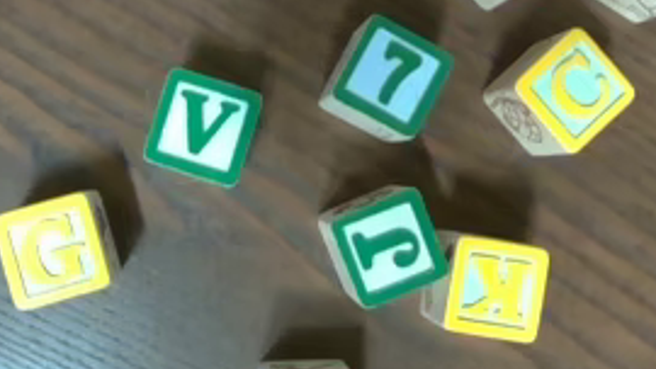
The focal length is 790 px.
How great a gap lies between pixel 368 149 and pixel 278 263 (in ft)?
0.166

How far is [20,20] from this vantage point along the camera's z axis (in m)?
0.260

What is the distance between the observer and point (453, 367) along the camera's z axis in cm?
28.4

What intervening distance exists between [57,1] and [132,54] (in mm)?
32

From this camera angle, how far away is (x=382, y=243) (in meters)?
0.249

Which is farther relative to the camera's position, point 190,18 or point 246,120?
point 190,18

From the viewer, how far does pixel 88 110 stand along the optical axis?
0.264 metres

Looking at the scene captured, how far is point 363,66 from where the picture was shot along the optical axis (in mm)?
247

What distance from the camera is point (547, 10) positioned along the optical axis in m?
0.288

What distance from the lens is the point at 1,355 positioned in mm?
260

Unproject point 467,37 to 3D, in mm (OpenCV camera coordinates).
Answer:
(48, -52, 284)

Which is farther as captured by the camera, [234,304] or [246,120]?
[234,304]

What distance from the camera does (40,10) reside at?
261mm

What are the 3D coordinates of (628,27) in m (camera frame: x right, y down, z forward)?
(0.106, -0.056, 0.293)

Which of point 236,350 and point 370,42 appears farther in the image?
point 236,350

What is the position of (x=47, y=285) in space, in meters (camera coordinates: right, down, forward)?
(-0.086, 0.031, 0.233)

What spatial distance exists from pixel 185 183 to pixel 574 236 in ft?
0.455

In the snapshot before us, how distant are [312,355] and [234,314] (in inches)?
1.21

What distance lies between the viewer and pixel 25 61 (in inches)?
10.25

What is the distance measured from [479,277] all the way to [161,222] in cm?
10.7

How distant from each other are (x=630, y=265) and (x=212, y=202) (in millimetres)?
151
